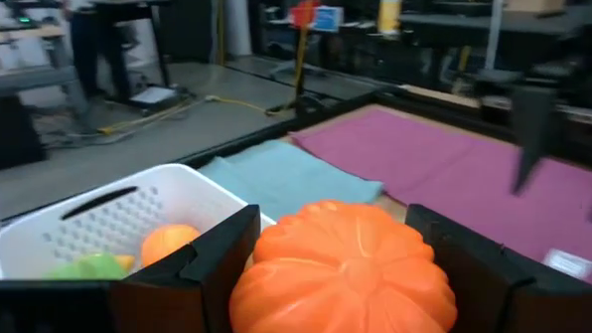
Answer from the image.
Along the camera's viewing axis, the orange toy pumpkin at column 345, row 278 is 0.06 meters out.
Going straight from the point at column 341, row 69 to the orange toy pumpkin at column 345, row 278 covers 4.23 meters.
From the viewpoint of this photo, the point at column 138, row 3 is 3.11 meters away.
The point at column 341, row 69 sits 4.06 meters from the camera.
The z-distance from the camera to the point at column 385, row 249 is 0.07 meters.
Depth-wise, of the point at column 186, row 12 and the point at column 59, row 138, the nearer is the point at column 59, row 138.
